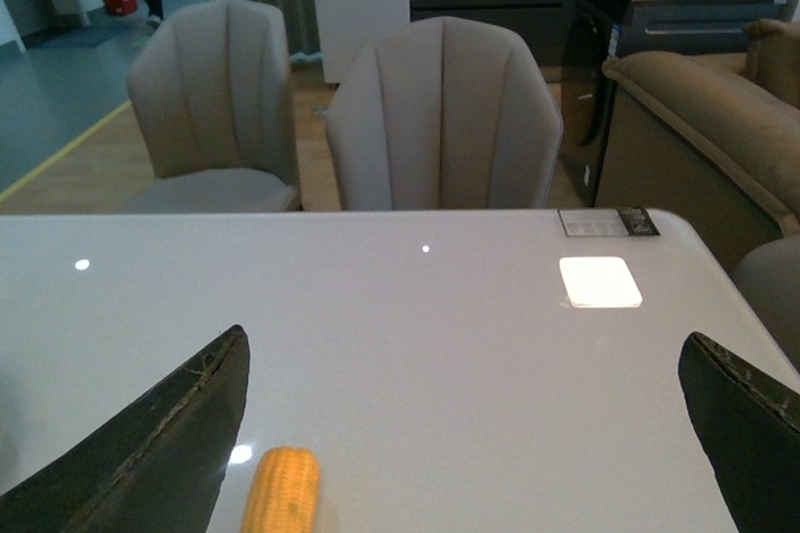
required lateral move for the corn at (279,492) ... left
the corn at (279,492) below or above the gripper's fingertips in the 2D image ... below
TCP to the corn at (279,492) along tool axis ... 16cm
